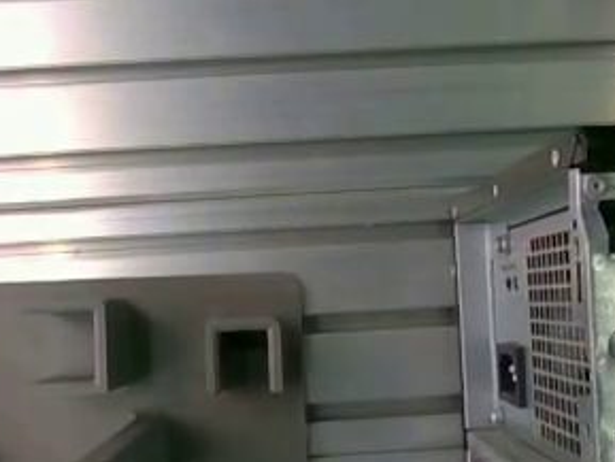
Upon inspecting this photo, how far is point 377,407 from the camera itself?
0.378 m

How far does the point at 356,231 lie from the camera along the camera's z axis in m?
0.385

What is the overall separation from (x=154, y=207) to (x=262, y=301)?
6.5cm

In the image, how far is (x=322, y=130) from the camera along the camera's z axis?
1.275ft

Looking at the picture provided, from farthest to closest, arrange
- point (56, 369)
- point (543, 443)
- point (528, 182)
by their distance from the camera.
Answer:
point (56, 369) > point (543, 443) > point (528, 182)

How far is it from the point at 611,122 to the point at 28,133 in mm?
268

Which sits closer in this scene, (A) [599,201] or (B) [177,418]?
(A) [599,201]

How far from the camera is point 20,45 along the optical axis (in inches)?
15.30

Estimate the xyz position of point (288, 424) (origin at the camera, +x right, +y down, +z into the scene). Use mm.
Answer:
(-9, 86, 371)

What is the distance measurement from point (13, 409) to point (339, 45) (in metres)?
0.220

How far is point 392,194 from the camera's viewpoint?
38.7 cm

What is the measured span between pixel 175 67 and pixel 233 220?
7.5 centimetres

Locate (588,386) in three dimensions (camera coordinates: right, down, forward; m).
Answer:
(0.072, 0.040, 0.214)

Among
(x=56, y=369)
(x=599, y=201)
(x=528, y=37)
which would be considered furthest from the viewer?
(x=528, y=37)

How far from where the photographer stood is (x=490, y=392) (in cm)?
36.6

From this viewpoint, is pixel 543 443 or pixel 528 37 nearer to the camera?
pixel 543 443

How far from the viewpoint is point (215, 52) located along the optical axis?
391 millimetres

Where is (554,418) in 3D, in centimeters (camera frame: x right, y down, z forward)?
(8.6, 6.6, 29.1)

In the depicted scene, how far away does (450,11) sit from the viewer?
39.6 centimetres

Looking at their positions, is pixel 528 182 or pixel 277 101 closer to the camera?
pixel 528 182

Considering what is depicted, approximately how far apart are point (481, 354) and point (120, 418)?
0.163m

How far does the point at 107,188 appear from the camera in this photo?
1.260ft

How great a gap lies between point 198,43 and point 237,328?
0.138 m
